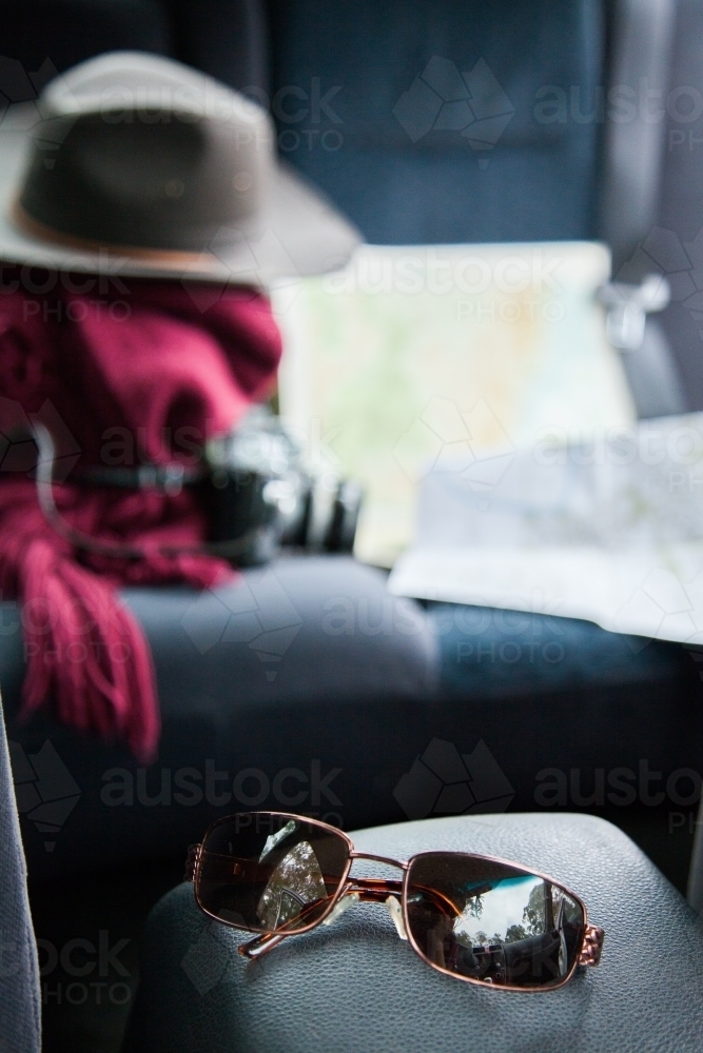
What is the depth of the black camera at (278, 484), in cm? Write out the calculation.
Opposite edges: (200, 488), (360, 489)
Actual span ≈ 16.8 cm
Apparent span = √((360 − 200)² + (489 − 488)²) = 160 px
Focal length ≈ 810 px
Distance from the camera = focal length × actual span ÷ apparent span = 810 × 16.8 ÷ 160 = 85.0 cm
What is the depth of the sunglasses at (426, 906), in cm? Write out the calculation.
Opposite edges: (187, 877), (603, 930)
Actual span ≈ 16.5 cm
Apparent span = √((603 − 187)² + (930 − 877)²) = 419 px
Distance from the camera = focal length × actual span ÷ apparent span = 810 × 16.5 ÷ 419 = 31.9 cm
